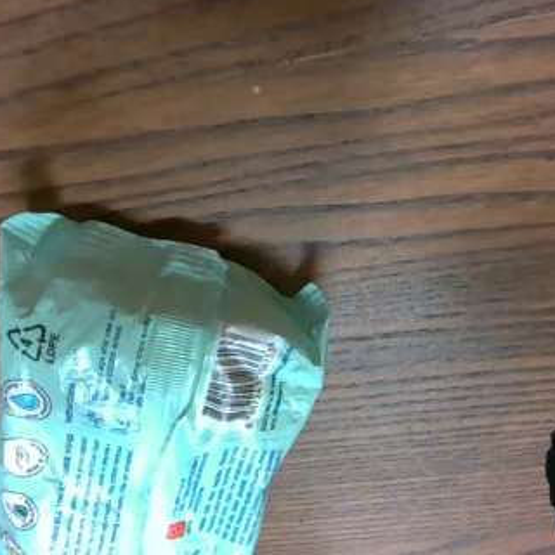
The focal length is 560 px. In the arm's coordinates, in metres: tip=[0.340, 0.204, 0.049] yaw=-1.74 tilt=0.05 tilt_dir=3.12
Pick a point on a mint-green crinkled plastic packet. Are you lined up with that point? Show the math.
Mint-green crinkled plastic packet: pixel (148, 408)
Where the gripper would land: (280, 307)
Error right in the picture ~ -0.031 m
Error up in the picture ~ -0.021 m
Picture right, in the arm's axes = (cos(yaw), sin(yaw)) = (cos(-1.74), sin(-1.74)) = (-0.168, -0.986)
Picture up, in the arm's axes = (-sin(yaw), cos(yaw)) = (0.986, -0.168)
Move = error right * picture right + error up * picture up = -0.031 * (-0.168, -0.986) + (-0.021) * (0.986, -0.168) = (-0.015, 0.034) m
New position = tip + move = (0.340, 0.204) + (-0.015, 0.034) = (0.325, 0.238) m
Distance to move = sqrt((-0.015)**2 + 0.034**2) = 0.037 m
Lined up (within 0.02 m)? 0.037 >= 0.02, so no
